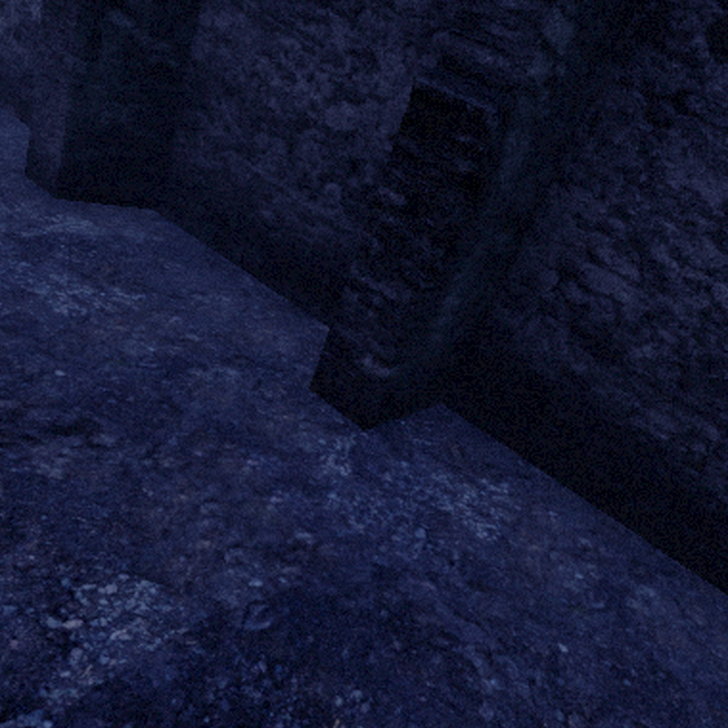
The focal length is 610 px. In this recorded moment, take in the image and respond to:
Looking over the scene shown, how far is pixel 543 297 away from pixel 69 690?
4.02 m

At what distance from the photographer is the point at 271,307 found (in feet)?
20.0

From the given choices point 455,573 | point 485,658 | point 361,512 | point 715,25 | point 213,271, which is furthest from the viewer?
point 213,271

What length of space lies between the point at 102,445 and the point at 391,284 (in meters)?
2.06

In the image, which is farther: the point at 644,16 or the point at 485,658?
the point at 644,16

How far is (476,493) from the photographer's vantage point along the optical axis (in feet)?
14.1

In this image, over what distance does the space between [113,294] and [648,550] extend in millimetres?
4635

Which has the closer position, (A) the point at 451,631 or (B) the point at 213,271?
(A) the point at 451,631

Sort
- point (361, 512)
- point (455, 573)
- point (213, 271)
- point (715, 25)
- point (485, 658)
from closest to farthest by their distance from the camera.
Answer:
point (485, 658)
point (455, 573)
point (361, 512)
point (715, 25)
point (213, 271)

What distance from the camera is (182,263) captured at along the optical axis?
6.29 meters

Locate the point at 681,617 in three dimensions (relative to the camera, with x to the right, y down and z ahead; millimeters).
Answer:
(2089, 1675, 3785)

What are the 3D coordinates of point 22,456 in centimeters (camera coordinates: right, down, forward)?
(-166, 47, 310)

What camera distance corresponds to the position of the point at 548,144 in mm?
4410

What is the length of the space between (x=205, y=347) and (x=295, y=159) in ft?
7.68

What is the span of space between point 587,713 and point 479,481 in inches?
73.6

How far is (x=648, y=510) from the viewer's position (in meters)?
4.52

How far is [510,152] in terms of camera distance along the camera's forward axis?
404cm

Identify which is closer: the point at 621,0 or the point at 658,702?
the point at 658,702

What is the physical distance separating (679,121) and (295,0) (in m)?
3.68

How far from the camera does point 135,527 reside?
2.92 metres

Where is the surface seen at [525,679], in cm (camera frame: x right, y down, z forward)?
(80, 156, 287)

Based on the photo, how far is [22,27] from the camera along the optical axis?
337 inches

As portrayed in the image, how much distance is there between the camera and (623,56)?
14.2 feet
